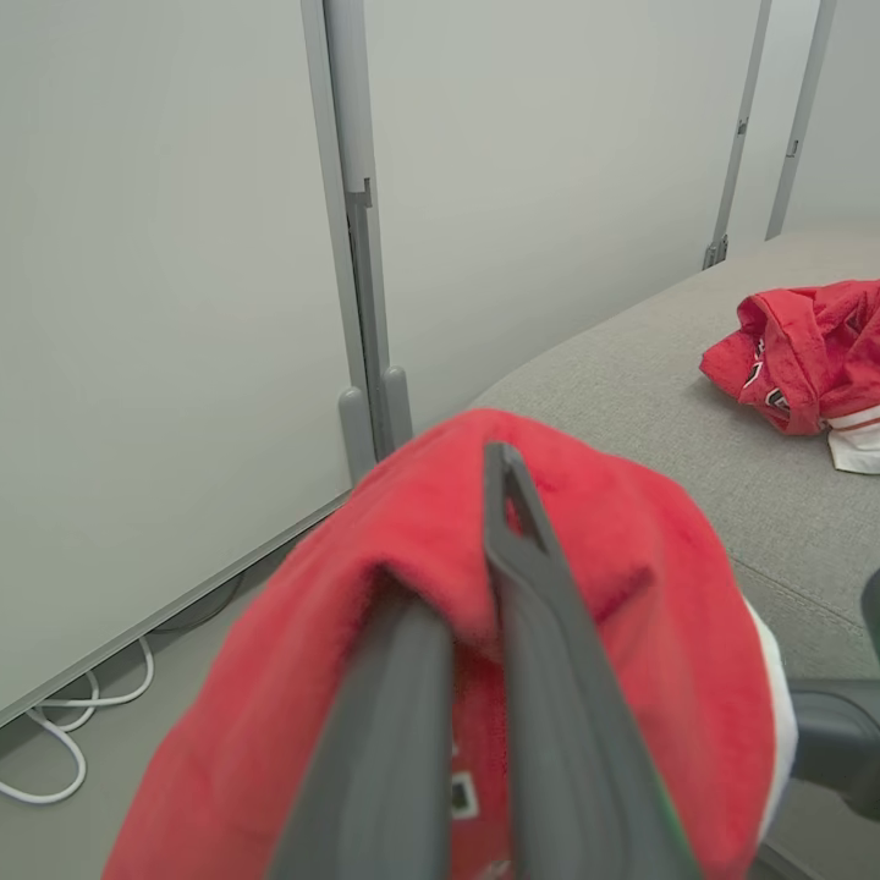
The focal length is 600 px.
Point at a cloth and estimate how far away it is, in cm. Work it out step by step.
Location: (841, 358)
Edges: (834, 284), (834, 451)
Size in the image = 451 − 284 = 167 px
Actual size ≈ 13.7 cm
Distance = focal length × actual size / size in the image = 600 × 13.7 / 167 = 49.2 cm
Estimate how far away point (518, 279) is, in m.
1.004
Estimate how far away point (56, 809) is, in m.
0.582
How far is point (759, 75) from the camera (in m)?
1.313
